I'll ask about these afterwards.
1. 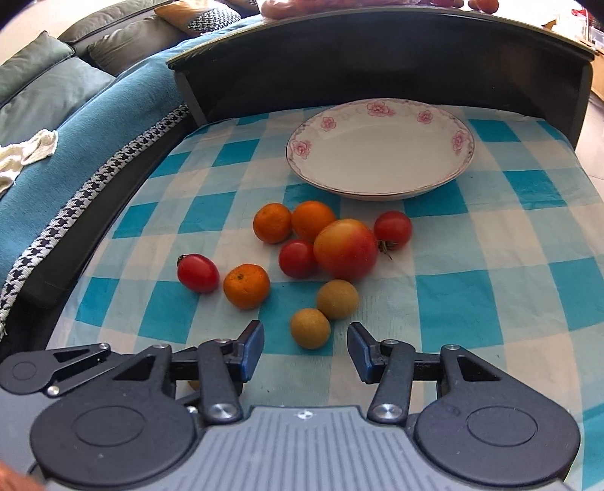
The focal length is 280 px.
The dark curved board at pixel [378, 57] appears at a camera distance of 278 mm.
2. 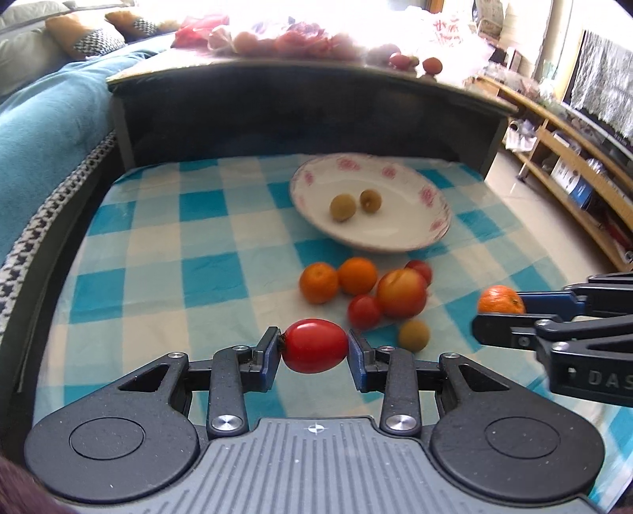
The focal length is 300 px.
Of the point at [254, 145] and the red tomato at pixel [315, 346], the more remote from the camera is the point at [254, 145].
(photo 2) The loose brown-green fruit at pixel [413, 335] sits 216 mm from the camera.
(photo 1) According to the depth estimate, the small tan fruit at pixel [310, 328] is 164 mm from the camera.
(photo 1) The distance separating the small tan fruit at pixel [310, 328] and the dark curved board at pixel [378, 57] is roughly 332 mm.
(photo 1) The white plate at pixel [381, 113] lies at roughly 289 mm from the camera.
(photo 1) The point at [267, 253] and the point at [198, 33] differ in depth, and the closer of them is the point at [267, 253].
